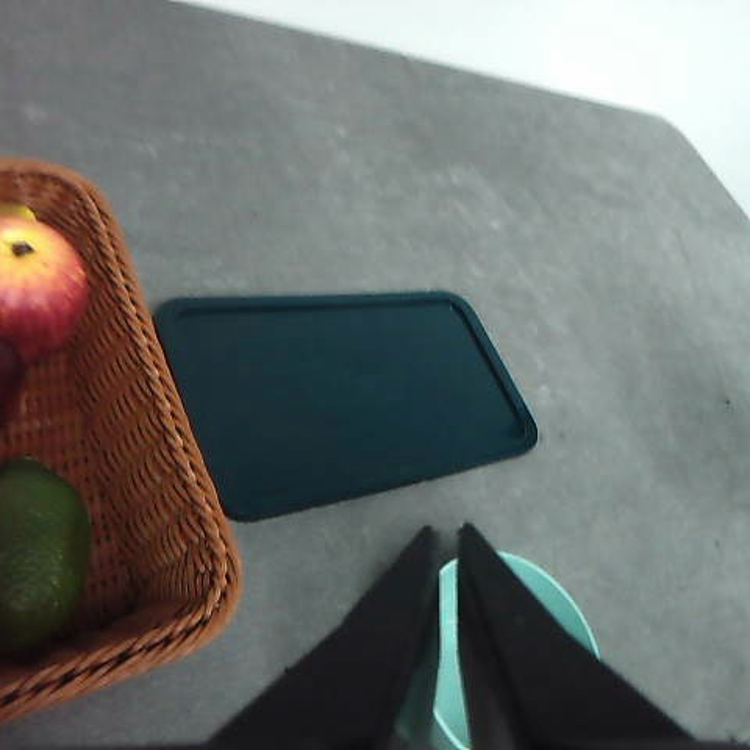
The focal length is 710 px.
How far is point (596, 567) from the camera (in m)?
0.52
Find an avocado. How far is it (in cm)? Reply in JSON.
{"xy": [14, 550], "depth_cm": 29.3}
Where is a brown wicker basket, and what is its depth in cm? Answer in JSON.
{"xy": [174, 517], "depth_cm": 34.4}
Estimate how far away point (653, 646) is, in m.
0.50
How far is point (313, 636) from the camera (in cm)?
39.0
